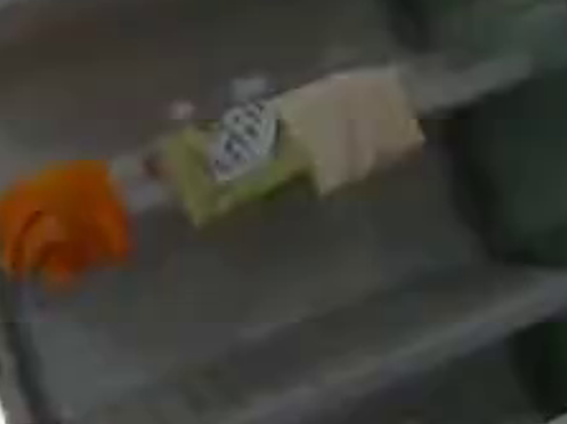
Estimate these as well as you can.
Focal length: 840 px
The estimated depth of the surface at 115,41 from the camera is 155.3 cm.
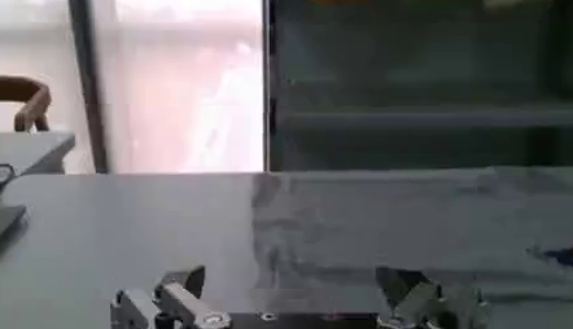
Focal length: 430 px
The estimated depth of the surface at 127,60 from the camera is 161.0 cm.
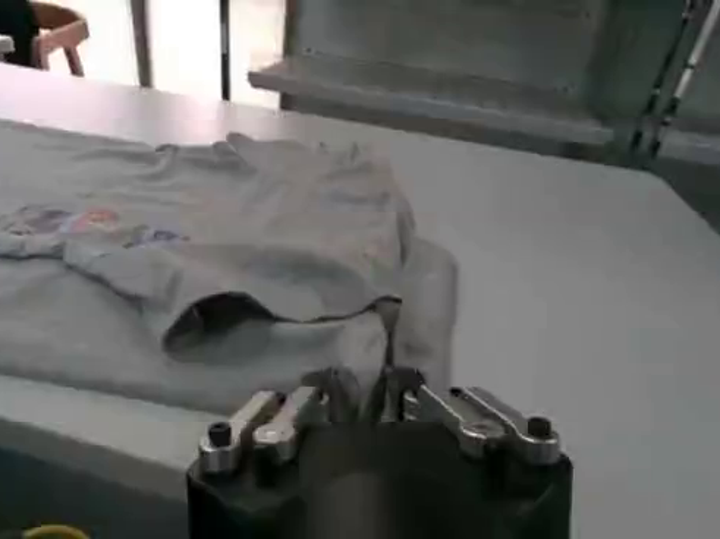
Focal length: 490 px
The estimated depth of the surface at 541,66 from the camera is 143.9 cm.
